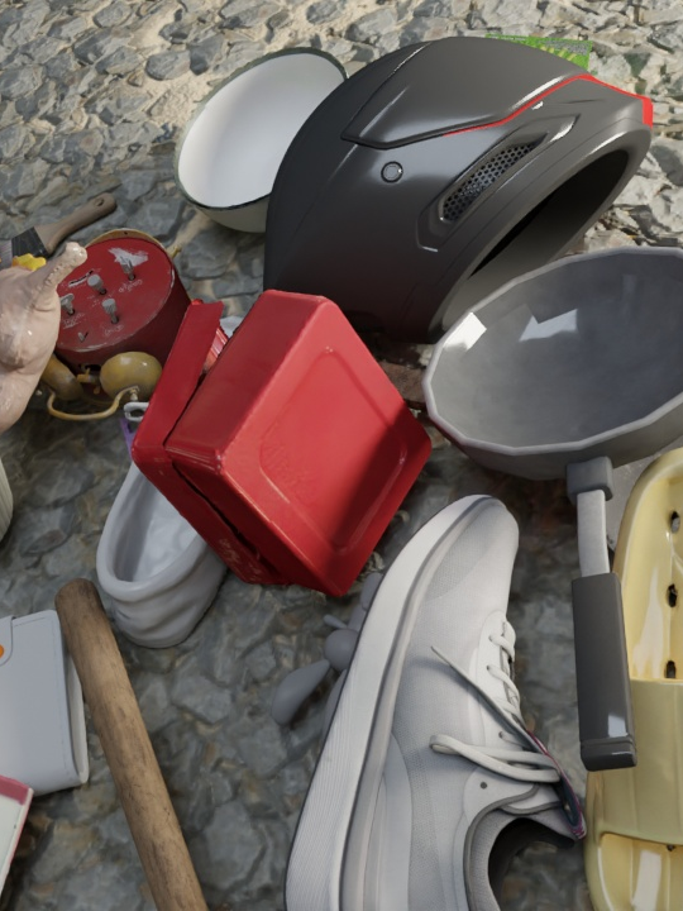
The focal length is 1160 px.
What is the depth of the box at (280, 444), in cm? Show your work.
Edges: (346, 318), (209, 546)
True span across the view ≈ 15.8 cm
Span in pixels = √((346 − 209)² + (546 − 318)²) = 266 px
Depth = focal length × true span ÷ span in pixels = 1160 × 15.8 ÷ 266 = 68.9 cm
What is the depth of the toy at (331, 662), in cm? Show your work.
Edges: (382, 572), (280, 728)
True span across the view ≈ 10.9 cm
Span in pixels = √((382 − 280)² + (728 − 572)²) = 186 px
Depth = focal length × true span ÷ span in pixels = 1160 × 10.9 ÷ 186 = 68.0 cm
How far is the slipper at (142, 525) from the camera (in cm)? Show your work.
Edges: (123, 408), (217, 593)
True span across the view ≈ 13.9 cm
Span in pixels = √((217 − 123)² + (593 − 408)²) = 208 px
Depth = focal length × true span ÷ span in pixels = 1160 × 13.9 ÷ 208 = 77.5 cm
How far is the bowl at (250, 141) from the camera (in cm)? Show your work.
Edges: (310, 47), (217, 223)
True span across the view ≈ 15.5 cm
Span in pixels = √((310 − 217)² + (223 − 47)²) = 199 px
Depth = focal length × true span ÷ span in pixels = 1160 × 15.5 ÷ 199 = 90.4 cm
